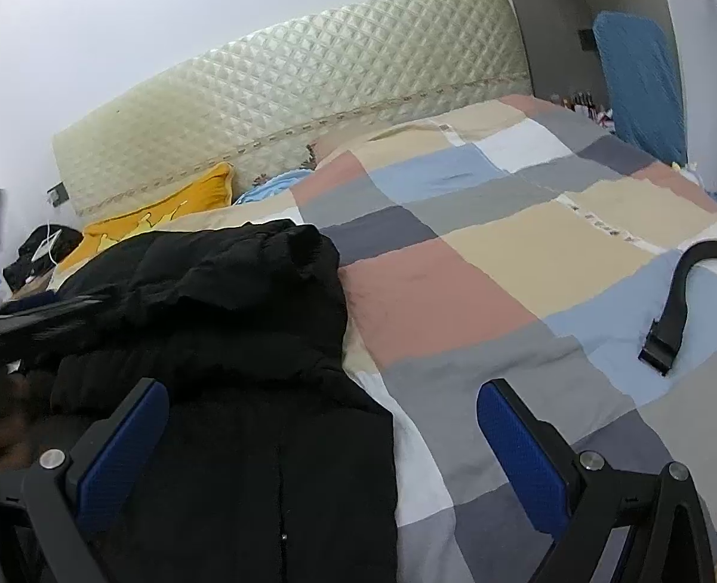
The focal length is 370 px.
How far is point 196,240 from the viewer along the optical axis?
1.145 ft

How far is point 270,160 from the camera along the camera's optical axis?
109.2 centimetres

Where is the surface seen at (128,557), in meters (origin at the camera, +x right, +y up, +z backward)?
(-0.155, -0.193, -0.170)

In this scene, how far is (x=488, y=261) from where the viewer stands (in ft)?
1.53

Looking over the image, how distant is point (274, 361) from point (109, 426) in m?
0.24

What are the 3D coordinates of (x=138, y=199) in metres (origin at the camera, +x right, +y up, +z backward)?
(-0.762, 0.317, -1.090)

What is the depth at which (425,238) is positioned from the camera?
0.56m

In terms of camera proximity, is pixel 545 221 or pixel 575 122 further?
pixel 575 122

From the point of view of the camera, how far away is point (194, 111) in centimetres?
99.0

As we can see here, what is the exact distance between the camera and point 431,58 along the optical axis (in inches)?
37.74

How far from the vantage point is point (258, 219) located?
80.9 centimetres

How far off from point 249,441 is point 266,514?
0.07 meters

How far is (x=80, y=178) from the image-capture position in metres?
1.03

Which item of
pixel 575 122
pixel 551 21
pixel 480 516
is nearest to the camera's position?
pixel 480 516

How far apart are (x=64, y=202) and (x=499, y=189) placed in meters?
1.62

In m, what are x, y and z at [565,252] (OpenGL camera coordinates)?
(0.279, 0.048, -0.437)

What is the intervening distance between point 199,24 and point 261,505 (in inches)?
51.76

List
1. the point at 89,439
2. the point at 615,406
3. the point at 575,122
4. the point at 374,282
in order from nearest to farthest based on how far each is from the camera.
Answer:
1. the point at 89,439
2. the point at 615,406
3. the point at 374,282
4. the point at 575,122

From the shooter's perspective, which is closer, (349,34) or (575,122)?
(575,122)

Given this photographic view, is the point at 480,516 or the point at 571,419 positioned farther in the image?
the point at 571,419

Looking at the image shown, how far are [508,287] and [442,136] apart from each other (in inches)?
20.90

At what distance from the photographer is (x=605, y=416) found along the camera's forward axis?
0.23 metres

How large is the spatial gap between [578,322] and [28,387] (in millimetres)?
666
